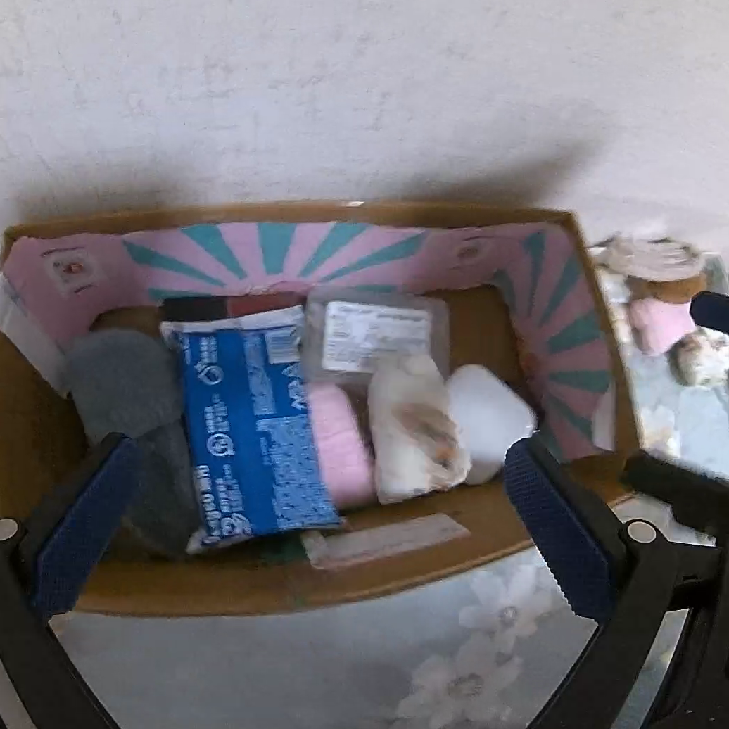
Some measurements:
**If this photo were printed as a transparency, would the grey cloth at (146, 411) appear on the left or right when viewed face-down?**
right

**If I push the grey cloth at (146, 411) from its right side, will it move away from the centre or toward the centre of the photo?**
away from the centre

